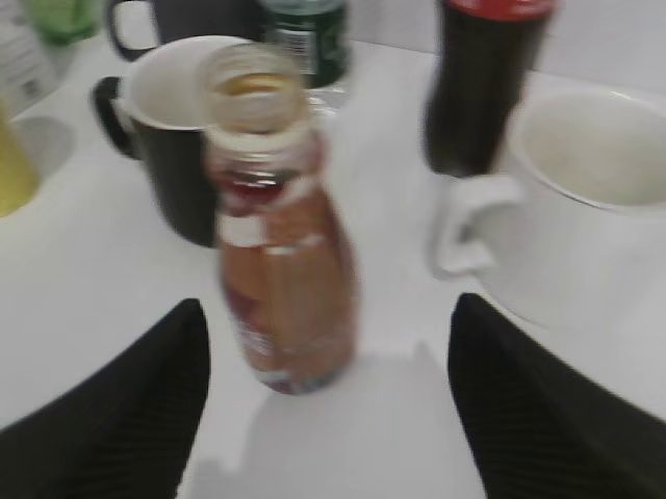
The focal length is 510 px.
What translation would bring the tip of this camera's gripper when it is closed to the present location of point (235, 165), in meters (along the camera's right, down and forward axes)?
(-0.027, -0.044, 0.023)

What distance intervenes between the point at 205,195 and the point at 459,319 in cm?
18.0

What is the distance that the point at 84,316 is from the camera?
26.0 centimetres

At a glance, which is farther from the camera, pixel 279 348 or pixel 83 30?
pixel 83 30

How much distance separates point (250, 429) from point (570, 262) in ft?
0.51

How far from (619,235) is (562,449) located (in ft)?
0.50

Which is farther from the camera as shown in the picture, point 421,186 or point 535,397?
point 421,186

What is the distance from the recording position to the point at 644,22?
1.119 ft

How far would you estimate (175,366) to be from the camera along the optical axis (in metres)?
0.10

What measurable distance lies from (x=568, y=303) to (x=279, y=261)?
146mm

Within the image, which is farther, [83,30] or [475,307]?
[83,30]

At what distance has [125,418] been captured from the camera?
7.5 centimetres

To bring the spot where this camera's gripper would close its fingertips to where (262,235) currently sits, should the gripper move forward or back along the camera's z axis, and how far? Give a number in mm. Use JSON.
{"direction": "forward", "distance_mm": 32}

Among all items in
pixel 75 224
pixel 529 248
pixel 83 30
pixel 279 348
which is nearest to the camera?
pixel 279 348

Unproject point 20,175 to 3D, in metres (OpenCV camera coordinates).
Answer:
(-0.182, -0.032, 0.298)

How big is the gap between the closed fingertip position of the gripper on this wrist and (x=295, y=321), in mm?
57

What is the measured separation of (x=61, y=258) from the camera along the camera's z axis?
0.28 m

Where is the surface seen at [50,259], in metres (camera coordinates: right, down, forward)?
(-0.157, 0.016, 0.283)

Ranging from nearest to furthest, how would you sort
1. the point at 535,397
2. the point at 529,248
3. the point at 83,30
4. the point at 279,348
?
the point at 535,397
the point at 279,348
the point at 529,248
the point at 83,30

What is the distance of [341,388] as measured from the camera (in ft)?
0.77

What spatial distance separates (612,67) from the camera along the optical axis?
370 mm

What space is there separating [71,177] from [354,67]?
0.727 feet

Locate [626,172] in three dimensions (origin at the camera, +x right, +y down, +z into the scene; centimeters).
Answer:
(14.2, -2.8, 25.0)

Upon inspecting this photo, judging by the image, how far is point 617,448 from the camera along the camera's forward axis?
0.211 feet

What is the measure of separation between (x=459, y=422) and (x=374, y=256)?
0.10 metres

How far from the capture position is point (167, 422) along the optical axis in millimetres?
94

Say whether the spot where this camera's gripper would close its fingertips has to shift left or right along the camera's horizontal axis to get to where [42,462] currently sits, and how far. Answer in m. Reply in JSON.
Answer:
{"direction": "left", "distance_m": 0.034}
